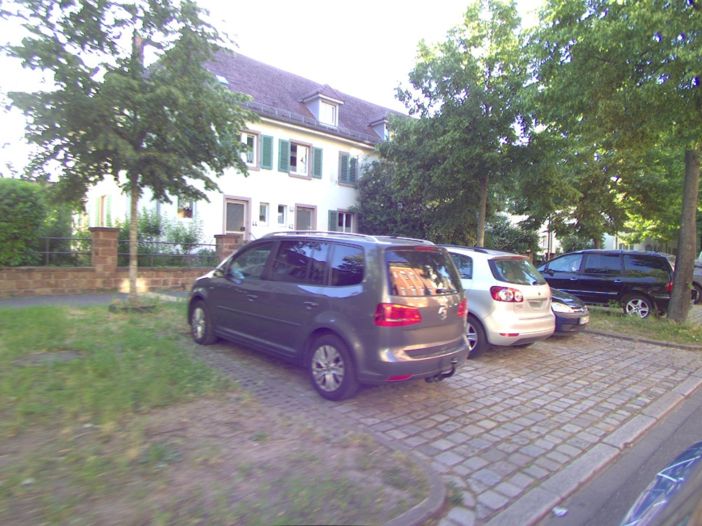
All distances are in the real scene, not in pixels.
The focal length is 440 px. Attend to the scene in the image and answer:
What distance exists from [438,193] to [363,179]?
4.20 m

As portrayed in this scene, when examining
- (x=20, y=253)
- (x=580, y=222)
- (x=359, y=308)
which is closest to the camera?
(x=359, y=308)

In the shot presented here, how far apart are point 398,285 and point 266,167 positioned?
49.5 feet

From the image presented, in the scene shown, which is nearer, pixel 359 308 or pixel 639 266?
pixel 359 308

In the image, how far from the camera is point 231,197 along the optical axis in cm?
1700

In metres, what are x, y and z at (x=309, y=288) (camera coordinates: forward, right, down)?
(4.60, -0.44, 0.26)

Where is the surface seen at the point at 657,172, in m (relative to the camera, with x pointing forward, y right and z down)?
(20.41, 13.63, -3.92)

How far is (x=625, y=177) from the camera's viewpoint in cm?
2106

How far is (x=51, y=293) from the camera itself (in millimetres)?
9497

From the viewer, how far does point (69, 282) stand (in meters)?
9.79

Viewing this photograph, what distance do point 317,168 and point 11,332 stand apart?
1560 centimetres

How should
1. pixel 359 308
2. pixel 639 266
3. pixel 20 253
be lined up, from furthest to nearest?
1. pixel 639 266
2. pixel 20 253
3. pixel 359 308

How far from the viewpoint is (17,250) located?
363 inches

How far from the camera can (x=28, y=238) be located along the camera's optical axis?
9370 mm

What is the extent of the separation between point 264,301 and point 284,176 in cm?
1433

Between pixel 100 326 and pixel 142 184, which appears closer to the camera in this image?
pixel 100 326

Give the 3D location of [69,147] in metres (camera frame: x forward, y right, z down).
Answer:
(6.28, -4.25, -1.67)

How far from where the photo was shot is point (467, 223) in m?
18.9

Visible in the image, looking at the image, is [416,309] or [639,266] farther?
[639,266]

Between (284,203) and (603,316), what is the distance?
497 inches

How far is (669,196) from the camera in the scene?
20.9 meters

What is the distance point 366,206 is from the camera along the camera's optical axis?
2069 centimetres

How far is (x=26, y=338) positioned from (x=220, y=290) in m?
2.40
